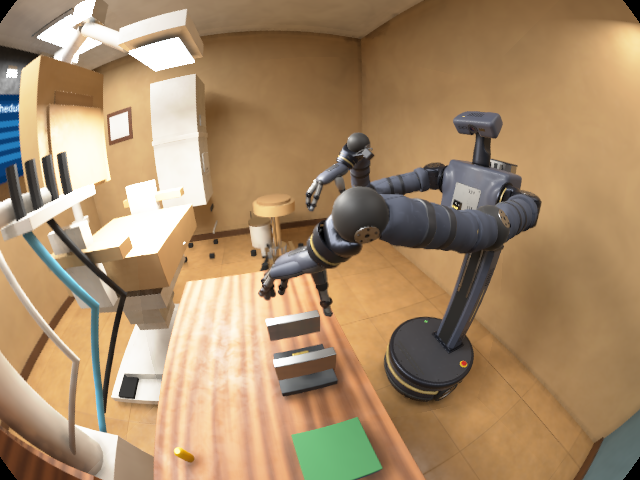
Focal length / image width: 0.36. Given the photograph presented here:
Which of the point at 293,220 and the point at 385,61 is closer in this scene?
the point at 385,61

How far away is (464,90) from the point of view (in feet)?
4.314

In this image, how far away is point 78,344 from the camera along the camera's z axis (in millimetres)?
1118

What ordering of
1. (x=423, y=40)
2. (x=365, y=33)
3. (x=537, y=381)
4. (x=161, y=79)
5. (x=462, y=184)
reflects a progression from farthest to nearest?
1. (x=365, y=33)
2. (x=161, y=79)
3. (x=423, y=40)
4. (x=537, y=381)
5. (x=462, y=184)

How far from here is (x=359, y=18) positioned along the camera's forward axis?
1.826 m

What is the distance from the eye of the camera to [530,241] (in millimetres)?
1075

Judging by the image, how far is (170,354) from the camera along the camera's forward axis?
0.507 m

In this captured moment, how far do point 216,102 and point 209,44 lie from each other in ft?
2.810

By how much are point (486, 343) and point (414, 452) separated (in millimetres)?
1021

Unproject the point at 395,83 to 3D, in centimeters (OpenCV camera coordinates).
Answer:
(84.3, -174.7, 210.0)

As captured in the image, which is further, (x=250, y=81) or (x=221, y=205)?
(x=221, y=205)

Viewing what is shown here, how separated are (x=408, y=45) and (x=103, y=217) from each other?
177.72 inches

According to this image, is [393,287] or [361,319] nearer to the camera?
[361,319]

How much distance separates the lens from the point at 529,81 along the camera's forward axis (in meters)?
0.776

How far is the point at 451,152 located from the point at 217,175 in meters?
2.698

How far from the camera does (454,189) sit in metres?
0.773

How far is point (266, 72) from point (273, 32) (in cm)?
62.0

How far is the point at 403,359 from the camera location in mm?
1076

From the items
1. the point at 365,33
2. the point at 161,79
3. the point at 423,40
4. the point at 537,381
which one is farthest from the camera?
the point at 365,33

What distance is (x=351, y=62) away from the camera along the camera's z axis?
258.8cm

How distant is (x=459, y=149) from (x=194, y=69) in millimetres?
3099

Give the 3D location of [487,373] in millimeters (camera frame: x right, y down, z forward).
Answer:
(1133, 903, 1105)

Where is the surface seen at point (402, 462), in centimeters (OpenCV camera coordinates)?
(15.8, 42.5, 27.9)
